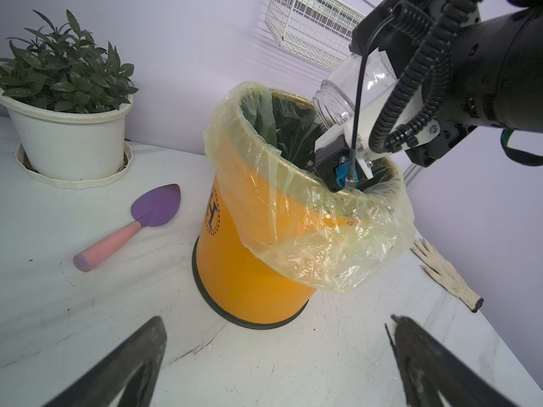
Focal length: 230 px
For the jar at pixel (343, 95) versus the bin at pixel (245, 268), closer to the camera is the jar.
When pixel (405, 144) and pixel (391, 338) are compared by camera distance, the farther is pixel (391, 338).
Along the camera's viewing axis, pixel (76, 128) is 13.6 inches out.
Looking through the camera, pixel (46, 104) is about 13.0 inches away.
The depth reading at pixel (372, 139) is 5.6 inches.
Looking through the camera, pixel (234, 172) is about 8.5 inches away.
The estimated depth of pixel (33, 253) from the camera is 12.9 inches.
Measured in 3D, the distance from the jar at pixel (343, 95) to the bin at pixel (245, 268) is 8.1 inches.
